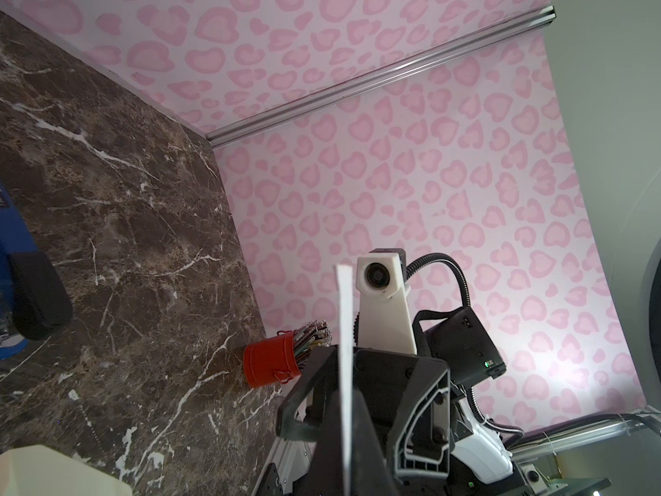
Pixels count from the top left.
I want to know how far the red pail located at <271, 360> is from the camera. 59cm
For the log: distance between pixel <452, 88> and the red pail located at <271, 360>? 79cm
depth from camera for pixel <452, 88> 74cm
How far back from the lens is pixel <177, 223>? 52cm
